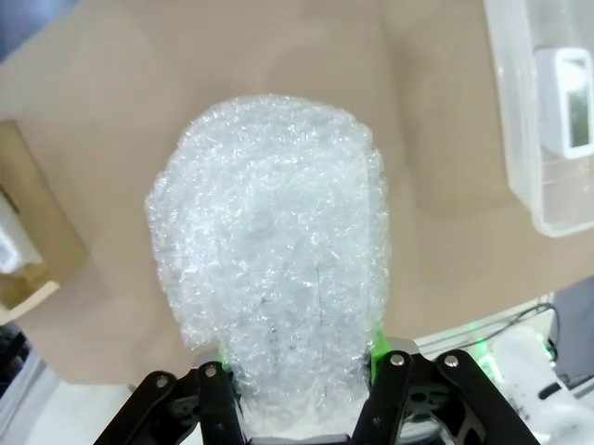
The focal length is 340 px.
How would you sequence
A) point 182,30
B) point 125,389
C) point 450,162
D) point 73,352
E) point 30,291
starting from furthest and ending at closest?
point 125,389 → point 73,352 → point 30,291 → point 450,162 → point 182,30

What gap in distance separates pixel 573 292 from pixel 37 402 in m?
2.956

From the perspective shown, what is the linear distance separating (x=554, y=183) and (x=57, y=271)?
67.5 cm

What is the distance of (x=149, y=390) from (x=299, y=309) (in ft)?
0.189

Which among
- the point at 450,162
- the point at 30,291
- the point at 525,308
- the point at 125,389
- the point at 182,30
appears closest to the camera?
the point at 182,30

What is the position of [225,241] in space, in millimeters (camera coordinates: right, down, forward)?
(-21, 4, 96)

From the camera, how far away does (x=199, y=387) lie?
0.324ft

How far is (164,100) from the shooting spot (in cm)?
34.3

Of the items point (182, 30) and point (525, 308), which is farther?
point (525, 308)

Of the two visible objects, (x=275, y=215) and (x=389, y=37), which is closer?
(x=275, y=215)

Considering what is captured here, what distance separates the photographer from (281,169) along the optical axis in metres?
0.093

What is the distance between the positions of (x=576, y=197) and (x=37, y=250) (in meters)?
0.693

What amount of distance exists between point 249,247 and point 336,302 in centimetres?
3.2

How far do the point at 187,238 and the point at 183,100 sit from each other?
0.995 feet

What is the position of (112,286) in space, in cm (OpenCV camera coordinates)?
(-28.2, 8.7, 45.2)

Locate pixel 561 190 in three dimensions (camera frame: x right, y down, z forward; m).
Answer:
(0.357, -0.052, 0.362)

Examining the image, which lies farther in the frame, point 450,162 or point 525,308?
point 525,308

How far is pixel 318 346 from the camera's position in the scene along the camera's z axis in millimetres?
106

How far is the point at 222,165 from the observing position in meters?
0.094

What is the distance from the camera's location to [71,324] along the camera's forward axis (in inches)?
19.33

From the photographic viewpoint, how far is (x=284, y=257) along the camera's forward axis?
0.319 ft

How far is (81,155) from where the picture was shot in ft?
1.207

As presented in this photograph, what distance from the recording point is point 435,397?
0.093 meters
